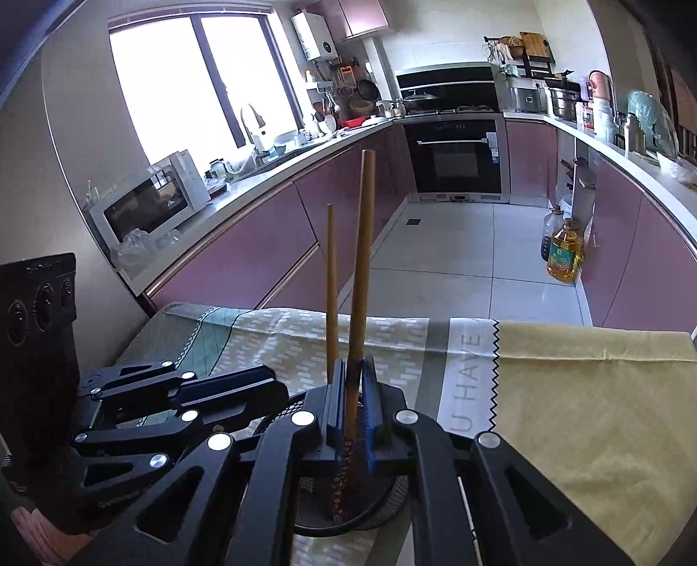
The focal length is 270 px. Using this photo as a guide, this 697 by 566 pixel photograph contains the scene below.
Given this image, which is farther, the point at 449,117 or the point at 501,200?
the point at 501,200

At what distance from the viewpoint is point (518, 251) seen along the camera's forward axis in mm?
1408

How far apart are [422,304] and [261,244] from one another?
845mm

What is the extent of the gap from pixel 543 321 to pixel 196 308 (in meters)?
1.337

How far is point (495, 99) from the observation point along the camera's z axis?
1.528 m

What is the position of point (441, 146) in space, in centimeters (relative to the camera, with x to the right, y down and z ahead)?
(73.2, -123.8, 178.8)

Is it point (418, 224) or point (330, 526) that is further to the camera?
point (418, 224)

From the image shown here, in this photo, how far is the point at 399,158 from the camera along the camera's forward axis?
200.2 cm

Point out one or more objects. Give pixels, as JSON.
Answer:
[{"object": "yellow cloth", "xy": [588, 414]}, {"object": "holder", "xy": [305, 483]}]

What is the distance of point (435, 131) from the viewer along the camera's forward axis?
1.717 m

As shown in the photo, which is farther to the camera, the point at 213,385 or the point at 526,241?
the point at 526,241

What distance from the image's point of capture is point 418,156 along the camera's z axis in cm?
194.2

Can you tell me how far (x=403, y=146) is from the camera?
191.2 centimetres

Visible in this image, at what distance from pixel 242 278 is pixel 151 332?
1.441 ft

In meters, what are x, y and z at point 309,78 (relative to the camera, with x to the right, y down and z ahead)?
(-0.323, -1.816, 1.594)

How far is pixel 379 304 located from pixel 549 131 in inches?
69.90

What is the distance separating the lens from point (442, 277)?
144.3 centimetres

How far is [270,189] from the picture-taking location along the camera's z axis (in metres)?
0.912
